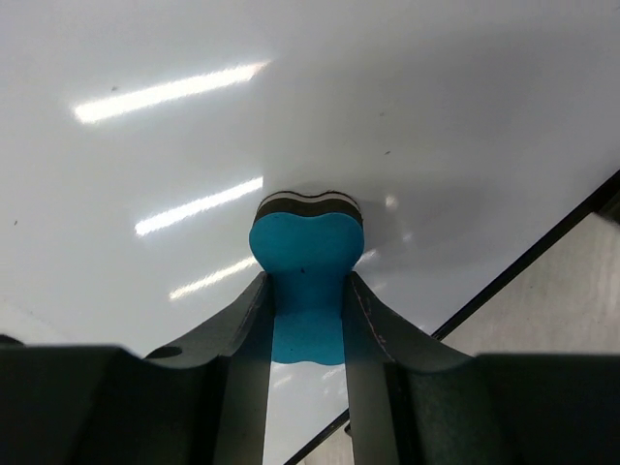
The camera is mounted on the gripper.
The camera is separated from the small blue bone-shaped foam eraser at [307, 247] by 13.5 cm.
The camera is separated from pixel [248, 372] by 7.4 cm.
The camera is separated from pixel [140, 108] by 13.0 cm.
